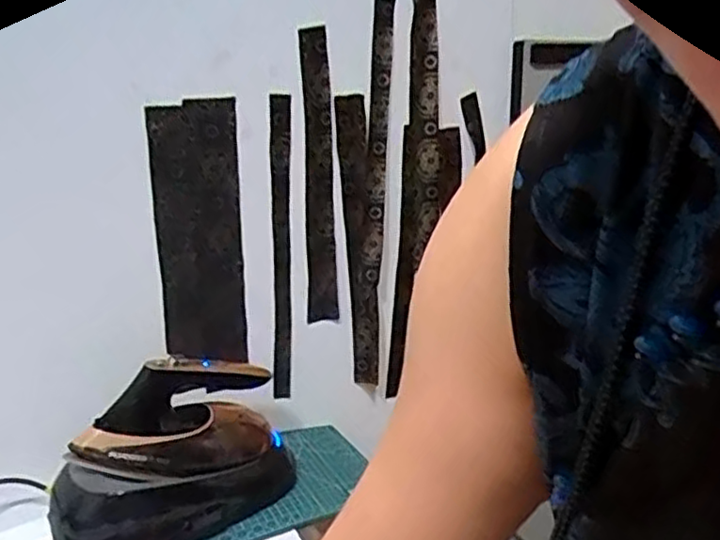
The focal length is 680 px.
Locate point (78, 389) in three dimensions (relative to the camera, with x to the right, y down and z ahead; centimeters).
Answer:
(-42.3, 17.9, 102.6)

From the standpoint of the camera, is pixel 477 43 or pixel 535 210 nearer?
pixel 535 210

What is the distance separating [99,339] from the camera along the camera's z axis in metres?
1.00

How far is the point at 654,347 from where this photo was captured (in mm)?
207

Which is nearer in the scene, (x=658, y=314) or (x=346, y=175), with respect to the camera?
(x=658, y=314)

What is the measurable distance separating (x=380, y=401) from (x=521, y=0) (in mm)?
680

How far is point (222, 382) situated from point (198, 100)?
0.37 meters

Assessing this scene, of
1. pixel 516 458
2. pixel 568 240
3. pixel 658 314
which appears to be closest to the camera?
pixel 658 314

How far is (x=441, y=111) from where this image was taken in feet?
3.45

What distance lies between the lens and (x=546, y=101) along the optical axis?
252 mm

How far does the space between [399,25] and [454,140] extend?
198 millimetres

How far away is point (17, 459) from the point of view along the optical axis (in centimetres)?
99.8

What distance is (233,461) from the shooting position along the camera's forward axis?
859mm

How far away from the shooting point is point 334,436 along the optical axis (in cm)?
107.4

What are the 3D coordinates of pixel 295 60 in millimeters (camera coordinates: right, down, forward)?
(-89, -287, 934)

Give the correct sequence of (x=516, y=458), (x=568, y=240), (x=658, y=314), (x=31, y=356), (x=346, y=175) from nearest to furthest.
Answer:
(x=658, y=314) → (x=568, y=240) → (x=516, y=458) → (x=31, y=356) → (x=346, y=175)

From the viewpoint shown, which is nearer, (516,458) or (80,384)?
(516,458)

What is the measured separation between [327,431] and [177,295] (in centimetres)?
33.6

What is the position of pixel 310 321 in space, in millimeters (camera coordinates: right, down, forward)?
(-76, 78, 1039)

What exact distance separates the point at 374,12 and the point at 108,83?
0.41m

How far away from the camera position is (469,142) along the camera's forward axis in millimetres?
1090

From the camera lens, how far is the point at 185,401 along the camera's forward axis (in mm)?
869

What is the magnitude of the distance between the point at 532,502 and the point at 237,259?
68.3cm
